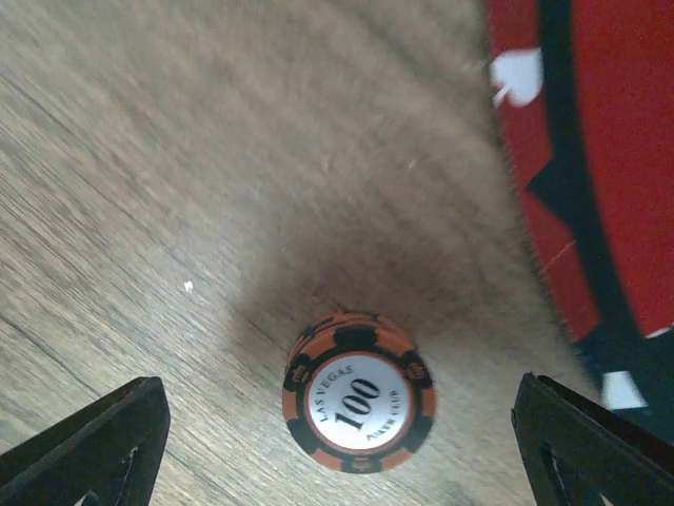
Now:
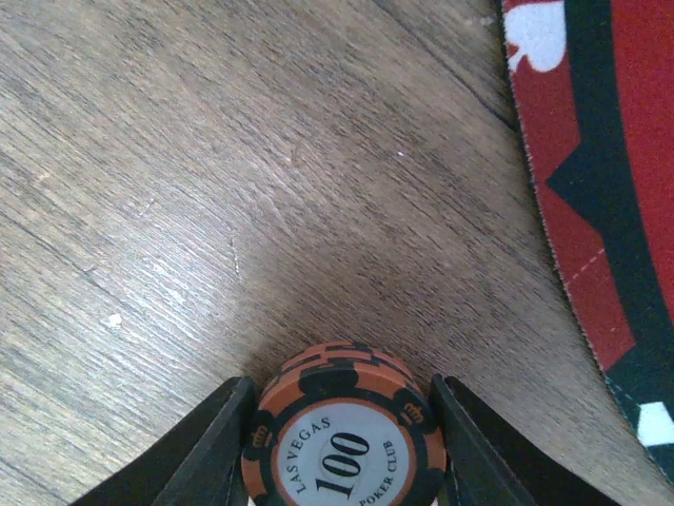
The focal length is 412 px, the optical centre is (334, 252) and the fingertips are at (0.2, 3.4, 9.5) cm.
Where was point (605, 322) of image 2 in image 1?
[575, 301]
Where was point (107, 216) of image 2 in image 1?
[189, 206]
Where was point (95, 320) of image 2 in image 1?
[173, 286]
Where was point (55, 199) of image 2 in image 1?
[151, 193]
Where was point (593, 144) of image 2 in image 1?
[562, 161]
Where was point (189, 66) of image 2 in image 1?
[255, 96]
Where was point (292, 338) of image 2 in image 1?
[322, 306]
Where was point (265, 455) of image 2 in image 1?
[301, 389]
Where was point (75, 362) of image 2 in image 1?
[156, 318]
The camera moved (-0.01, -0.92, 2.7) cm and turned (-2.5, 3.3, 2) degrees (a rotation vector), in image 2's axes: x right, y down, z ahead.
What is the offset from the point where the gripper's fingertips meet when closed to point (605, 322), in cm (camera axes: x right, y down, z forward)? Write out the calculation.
Same point in image 1: (575, 301)
Lens distortion: small
Without the rotation = (575, 301) rotated by (2.5, -3.3, -2) degrees = (545, 274)
Shift in x = 545 - 605 = -60 px
Pixels from centre = 545 - 334 = 211 px
Depth = (focal length * move right - pixels from centre * move ahead) / shift = (412 * (-0.01) - 211 * 2.7) / (-60) = (-4.12 - 569.7) / (-60) = -573.82 / (-60) = 9.6 cm
Right of the camera = (x - centre x) * depth / focal length = (605 - 334) * 9.6 / 412 = 6.3 cm
Down from the camera = (y - centre y) * depth / focal length = (322 - 252) * 9.6 / 412 = 1.6 cm
Offset = (right, down, depth) - fingertips = (6.3, 1.6, 9.6) - (0.2, 3.4, 9.5) = (6.1, -1.8, 0.1) cm
Would closing now pinch that exact spot? no
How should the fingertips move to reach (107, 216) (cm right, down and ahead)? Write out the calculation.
Same point in image 1: (189, 206)
Lens distortion: small
Without the rotation = (189, 206) rotated by (2.5, -3.3, -2) degrees = (159, 192)
Shift in x = 159 - 107 = 52 px
Pixels from centre = 159 - 334 = -175 px
Depth = (focal length * move right - pixels from centre * move ahead) / shift = (412 * (-0.01) - (-175) * 2.7) / 52 = (-4.12 - (-472.5)) / 52 = 468.38 / 52 = 9.0 cm
Right of the camera = (x - centre x) * depth / focal length = (107 - 334) * 9.0 / 412 = -5.0 cm
Down from the camera = (y - centre y) * depth / focal length = (216 - 252) * 9.0 / 412 = -0.8 cm
Offset = (right, down, depth) - fingertips = (-5.0, -0.8, 9.0) - (0.2, 3.4, 9.5) = (-5.2, -4.2, -0.5) cm
Would closing now pinch that exact spot? no
